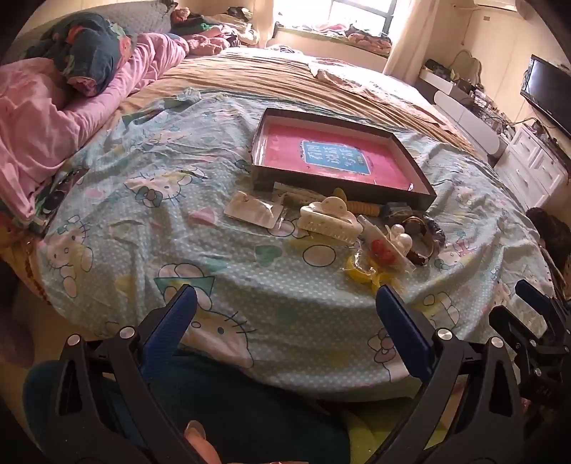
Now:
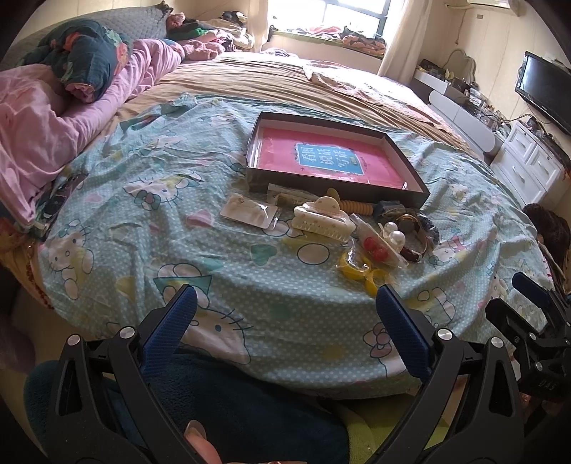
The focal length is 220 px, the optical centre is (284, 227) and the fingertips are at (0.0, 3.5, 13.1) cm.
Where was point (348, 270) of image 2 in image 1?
[355, 273]
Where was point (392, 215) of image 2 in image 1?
[399, 216]
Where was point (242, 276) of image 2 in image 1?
[247, 277]
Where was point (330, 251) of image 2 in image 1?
[337, 253]
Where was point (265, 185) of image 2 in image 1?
[270, 183]
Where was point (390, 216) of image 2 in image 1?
[397, 218]
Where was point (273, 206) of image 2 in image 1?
[278, 205]
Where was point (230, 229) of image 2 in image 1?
[234, 229]
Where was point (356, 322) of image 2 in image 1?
[362, 327]
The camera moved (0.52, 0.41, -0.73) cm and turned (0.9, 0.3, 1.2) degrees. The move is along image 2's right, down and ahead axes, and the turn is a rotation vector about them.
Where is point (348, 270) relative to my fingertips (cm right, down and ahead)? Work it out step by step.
Match in image 1: (355, 273)
Lens distortion: small
With the camera's turn undone = (355, 273) rotated by (-0.9, -0.3, -1.2) degrees = (355, 275)
Disparity in x = 355 − 348 = 7 px, too small to triangulate
Estimated depth ≈ 22.7 cm
Right of the camera ≈ 6.8 cm
Down from the camera ≈ 4.6 cm
Offset = (right, down, depth) − fingertips = (6.8, 4.6, 22.7) − (0.0, 3.5, 13.1) = (6.8, 1.1, 9.6) cm
Between the fingers? no
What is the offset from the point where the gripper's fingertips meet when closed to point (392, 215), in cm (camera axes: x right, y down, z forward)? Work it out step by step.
Match in image 1: (399, 216)
Lens distortion: too large to triangulate
Estimated depth ≈ 29.2 cm
Right of the camera ≈ 15.6 cm
Down from the camera ≈ -1.8 cm
Offset = (right, down, depth) − fingertips = (15.6, -1.8, 29.2) − (0.0, 3.5, 13.1) = (15.6, -5.3, 16.1) cm
Between the fingers? no
